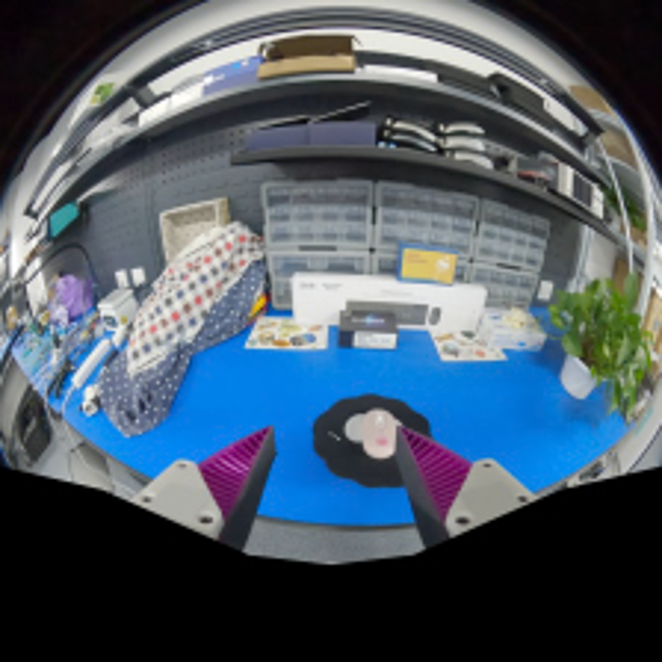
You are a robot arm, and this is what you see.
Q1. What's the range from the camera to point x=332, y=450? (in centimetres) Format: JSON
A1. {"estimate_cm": 40.4}

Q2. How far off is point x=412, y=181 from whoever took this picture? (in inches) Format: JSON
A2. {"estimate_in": 26.7}

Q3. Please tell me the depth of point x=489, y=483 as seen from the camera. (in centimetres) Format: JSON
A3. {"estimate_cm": 7.4}

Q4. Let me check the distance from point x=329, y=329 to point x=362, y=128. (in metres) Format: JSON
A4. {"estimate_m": 0.523}

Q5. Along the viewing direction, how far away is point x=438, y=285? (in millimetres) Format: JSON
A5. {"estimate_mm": 634}

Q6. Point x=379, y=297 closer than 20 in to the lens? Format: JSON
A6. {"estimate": false}

